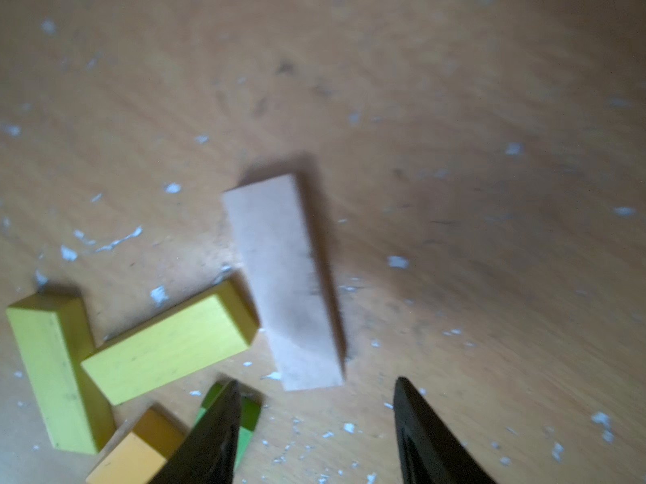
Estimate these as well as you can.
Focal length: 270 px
[INFO] lens-to-yellow block at 169,343 distance: 121 mm
[INFO] spatial distance the spot at pixel 201,304 to the yellow block at 169,343: 27 mm
[INFO] extra depth of the spot at pixel 380,439 over the pale wooden block at 284,284: 33 mm
[INFO] camera-to-spot at pixel 562,38 distance: 91 mm
[INFO] the spot at pixel 608,300 distance from lens: 113 mm
[INFO] the spot at pixel 577,314 observed depth: 116 mm
